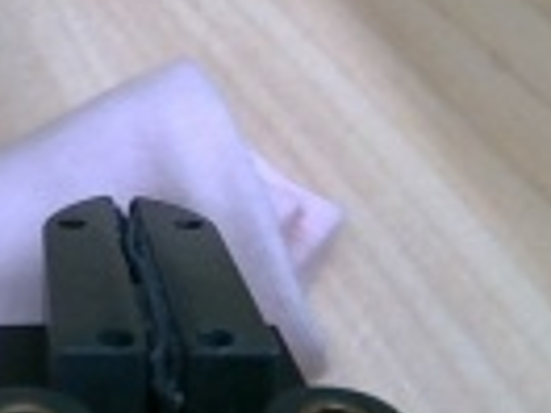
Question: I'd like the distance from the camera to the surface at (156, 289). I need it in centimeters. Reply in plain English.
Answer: From the lens, the surface at (156, 289) is about 7.7 centimeters away.

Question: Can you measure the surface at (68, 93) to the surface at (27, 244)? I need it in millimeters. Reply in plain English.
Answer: Straight-line distance, the surface at (68, 93) to the surface at (27, 244): 54 millimeters.

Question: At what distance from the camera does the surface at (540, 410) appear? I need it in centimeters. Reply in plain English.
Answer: The surface at (540, 410) lies at roughly 14.0 centimeters from the camera.

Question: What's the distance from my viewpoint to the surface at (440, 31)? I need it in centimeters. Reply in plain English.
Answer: The distance between the lens and the surface at (440, 31) is 17.0 centimeters.

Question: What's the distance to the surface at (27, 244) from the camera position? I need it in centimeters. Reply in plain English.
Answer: The range from the camera to the surface at (27, 244) is 9.4 centimeters.

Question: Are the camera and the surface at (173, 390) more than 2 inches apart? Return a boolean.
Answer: True

